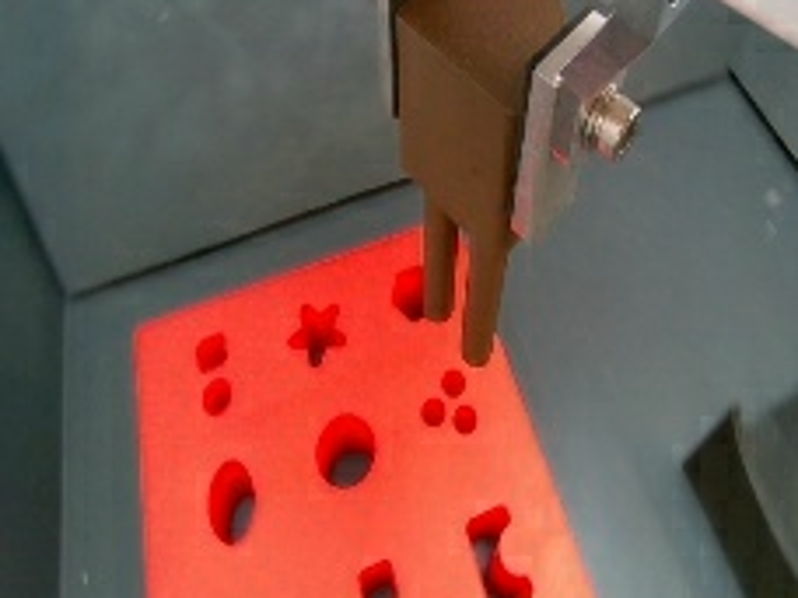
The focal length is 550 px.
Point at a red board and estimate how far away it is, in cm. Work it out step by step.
Pixel: (302, 519)
Opposite edges: (141, 477), (540, 457)
Size in pixels = √((540 − 141)² + (477 − 457)²) = 400 px
True size ≈ 23.7 cm
Depth = focal length × true size / size in pixels = 550 × 23.7 / 400 = 32.6 cm
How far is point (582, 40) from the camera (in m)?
0.11
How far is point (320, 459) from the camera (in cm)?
33.7
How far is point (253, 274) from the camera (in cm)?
44.1
